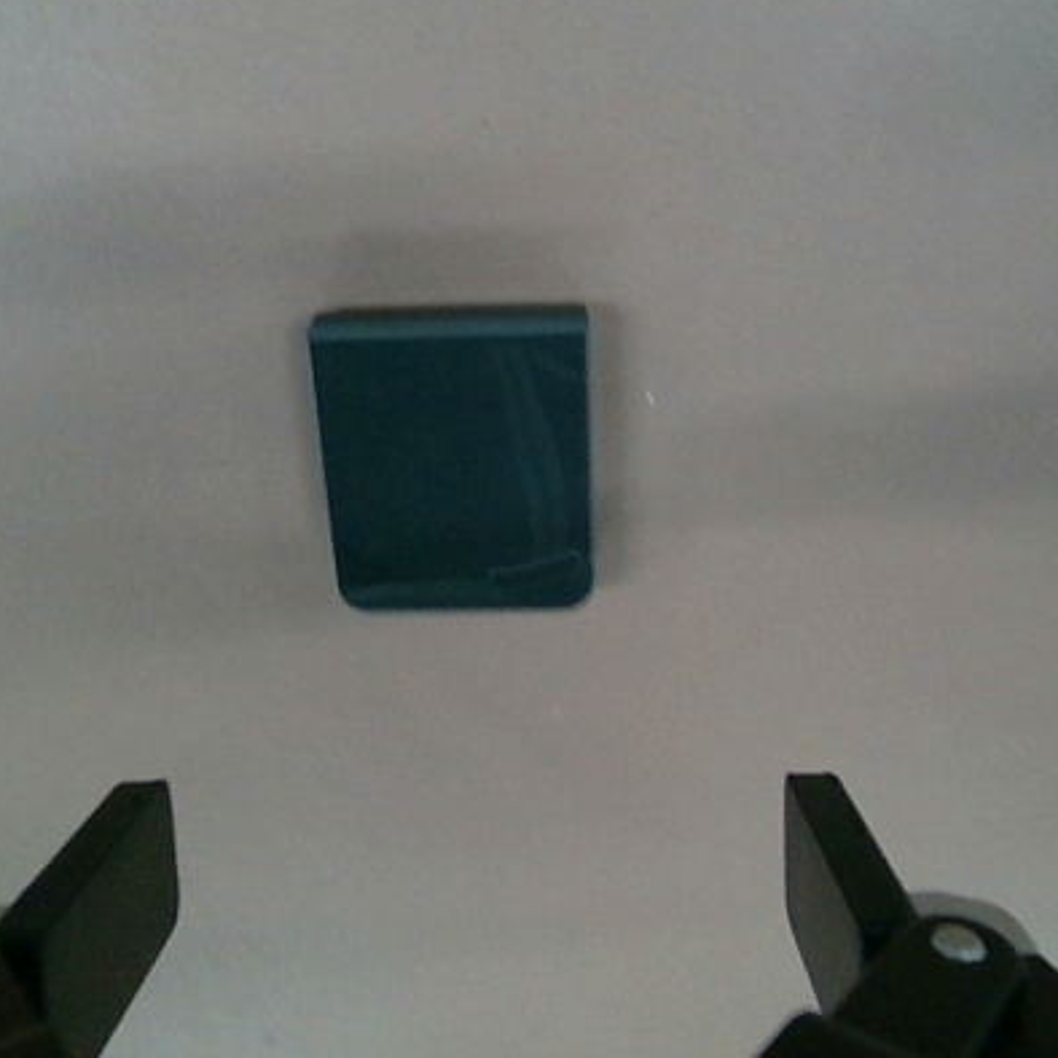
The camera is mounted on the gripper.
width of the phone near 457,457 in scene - 7.0 cm
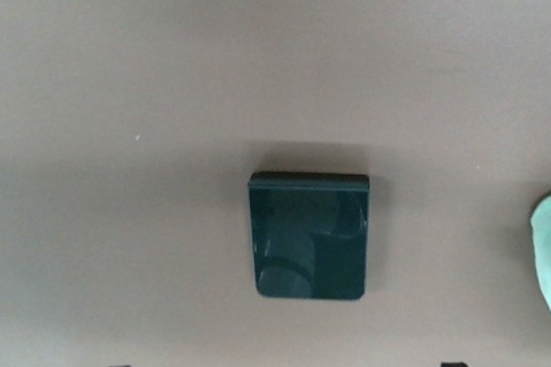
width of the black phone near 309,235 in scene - 7.1 cm
